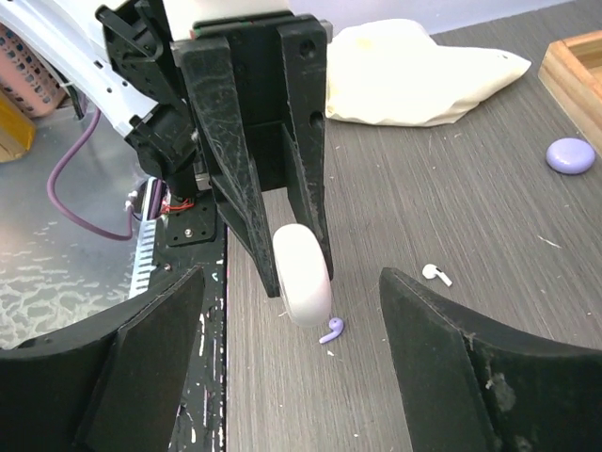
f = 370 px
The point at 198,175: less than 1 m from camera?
Yes.
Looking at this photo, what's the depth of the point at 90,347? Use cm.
The depth is 7.1 cm.
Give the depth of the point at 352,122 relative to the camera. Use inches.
22.0 in or so.
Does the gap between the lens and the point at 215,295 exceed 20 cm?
Yes.
